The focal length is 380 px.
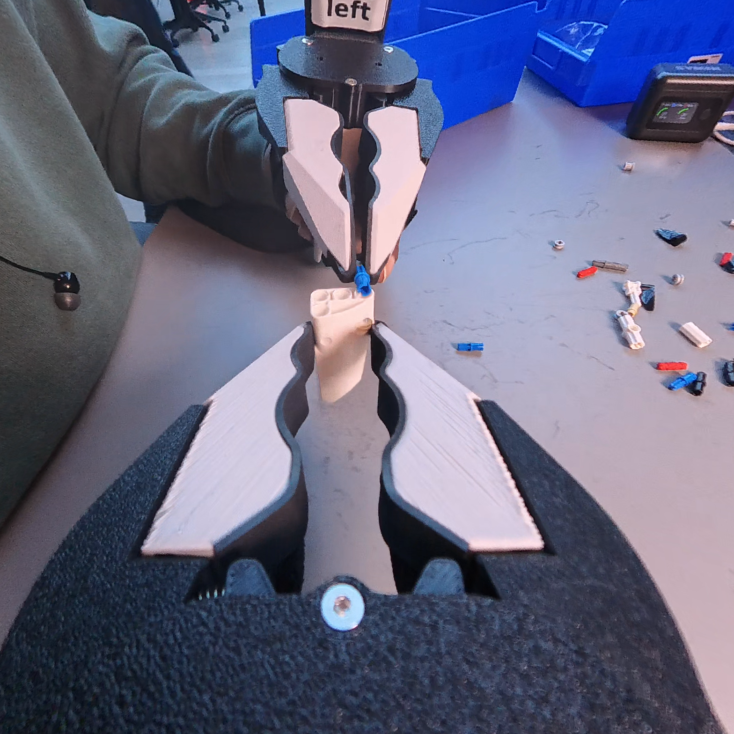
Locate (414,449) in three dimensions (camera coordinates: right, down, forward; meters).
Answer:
(0.010, 0.018, 0.083)

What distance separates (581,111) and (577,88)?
0.104 ft

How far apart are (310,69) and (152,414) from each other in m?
0.208

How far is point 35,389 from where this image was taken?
7.71 inches

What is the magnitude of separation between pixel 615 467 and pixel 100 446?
0.281m

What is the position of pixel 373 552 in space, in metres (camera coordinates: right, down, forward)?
(0.002, 0.086, 0.176)

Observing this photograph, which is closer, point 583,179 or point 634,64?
point 583,179

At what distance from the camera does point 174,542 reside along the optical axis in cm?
6.2

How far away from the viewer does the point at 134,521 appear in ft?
0.212

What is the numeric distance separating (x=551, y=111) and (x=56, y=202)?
0.554 metres

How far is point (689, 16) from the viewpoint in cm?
43.2

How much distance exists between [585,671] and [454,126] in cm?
55.3

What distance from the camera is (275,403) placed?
3.65 inches

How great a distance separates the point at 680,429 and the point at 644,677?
0.692 ft

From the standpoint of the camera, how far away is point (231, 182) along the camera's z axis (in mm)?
318

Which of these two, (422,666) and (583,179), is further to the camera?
(583,179)

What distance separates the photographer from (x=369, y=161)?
0.184 m

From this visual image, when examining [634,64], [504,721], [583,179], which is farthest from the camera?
[634,64]

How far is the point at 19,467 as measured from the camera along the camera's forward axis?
183mm

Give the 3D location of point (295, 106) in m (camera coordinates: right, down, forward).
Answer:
(-0.035, -0.122, 0.175)

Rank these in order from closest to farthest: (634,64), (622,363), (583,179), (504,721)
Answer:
1. (504,721)
2. (622,363)
3. (583,179)
4. (634,64)

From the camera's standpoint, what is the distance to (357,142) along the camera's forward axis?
0.660ft

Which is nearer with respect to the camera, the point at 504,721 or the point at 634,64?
the point at 504,721
